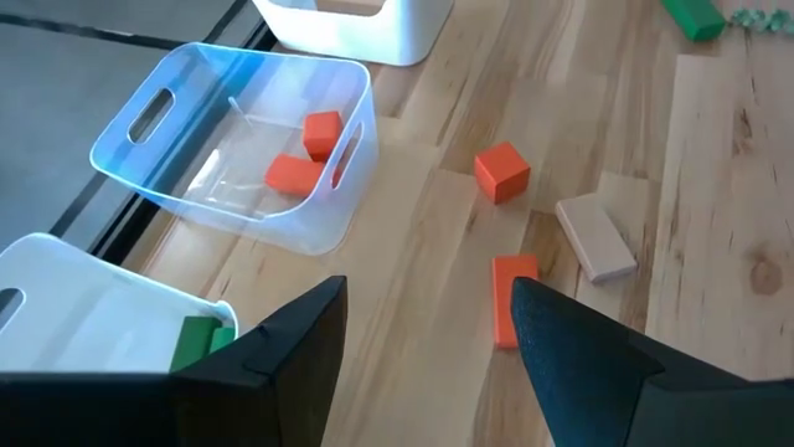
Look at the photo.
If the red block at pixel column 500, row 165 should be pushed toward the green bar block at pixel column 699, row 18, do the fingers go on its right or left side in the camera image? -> left
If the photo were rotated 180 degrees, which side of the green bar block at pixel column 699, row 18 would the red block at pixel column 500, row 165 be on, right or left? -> right
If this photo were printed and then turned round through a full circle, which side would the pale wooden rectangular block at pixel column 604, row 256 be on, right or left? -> right
